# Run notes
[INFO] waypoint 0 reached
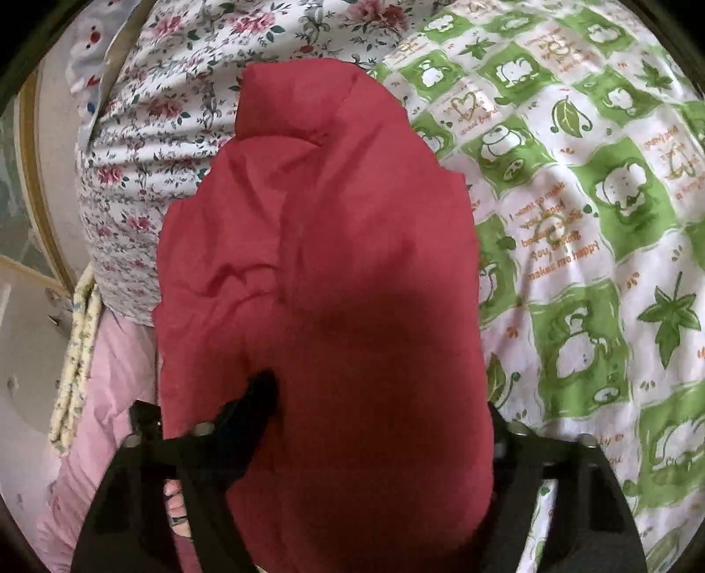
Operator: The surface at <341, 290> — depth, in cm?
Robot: 10.0 cm
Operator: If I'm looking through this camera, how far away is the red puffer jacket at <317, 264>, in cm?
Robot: 10.6 cm
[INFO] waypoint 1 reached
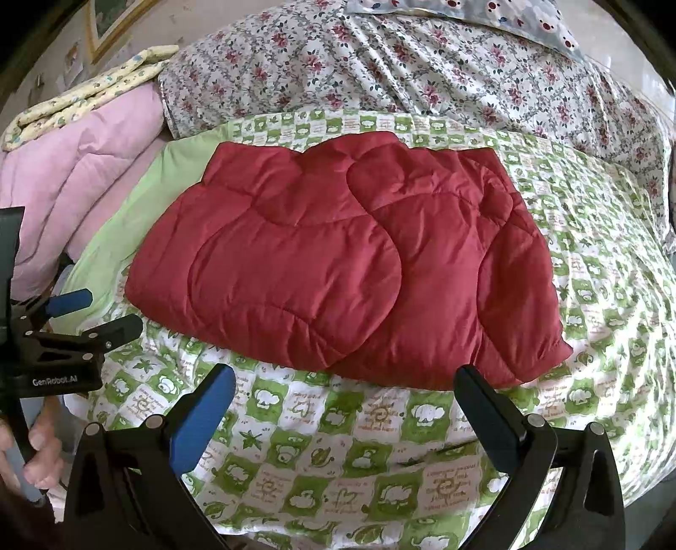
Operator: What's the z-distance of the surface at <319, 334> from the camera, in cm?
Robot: 18.9 cm
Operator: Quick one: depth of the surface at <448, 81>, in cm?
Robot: 39.8 cm
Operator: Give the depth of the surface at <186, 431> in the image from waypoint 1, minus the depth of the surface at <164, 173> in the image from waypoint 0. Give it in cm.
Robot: -19.0 cm
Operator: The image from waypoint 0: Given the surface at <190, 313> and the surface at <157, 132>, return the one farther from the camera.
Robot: The surface at <157, 132>
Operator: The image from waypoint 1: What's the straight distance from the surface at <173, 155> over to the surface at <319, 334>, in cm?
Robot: 83.2 cm
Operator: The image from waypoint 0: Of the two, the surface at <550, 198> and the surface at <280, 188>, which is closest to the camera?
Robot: The surface at <550, 198>
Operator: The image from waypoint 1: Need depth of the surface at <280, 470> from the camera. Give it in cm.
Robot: 20.0 cm
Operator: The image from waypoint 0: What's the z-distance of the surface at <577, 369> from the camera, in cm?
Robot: 7.0 cm
